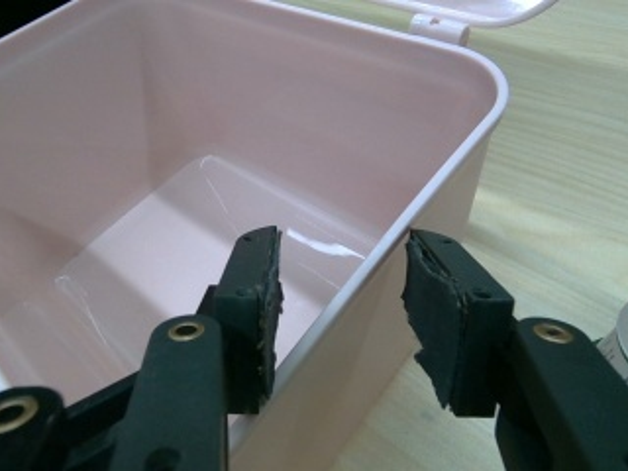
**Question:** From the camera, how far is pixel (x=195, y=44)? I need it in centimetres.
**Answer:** 23.3

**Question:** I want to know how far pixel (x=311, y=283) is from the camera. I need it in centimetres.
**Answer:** 24.1

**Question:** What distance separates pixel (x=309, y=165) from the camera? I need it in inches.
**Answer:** 9.7

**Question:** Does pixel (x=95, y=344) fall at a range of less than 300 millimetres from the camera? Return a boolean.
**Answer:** True

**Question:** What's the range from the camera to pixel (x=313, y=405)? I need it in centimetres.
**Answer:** 9.8

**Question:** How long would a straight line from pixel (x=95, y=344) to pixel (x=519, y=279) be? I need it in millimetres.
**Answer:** 234

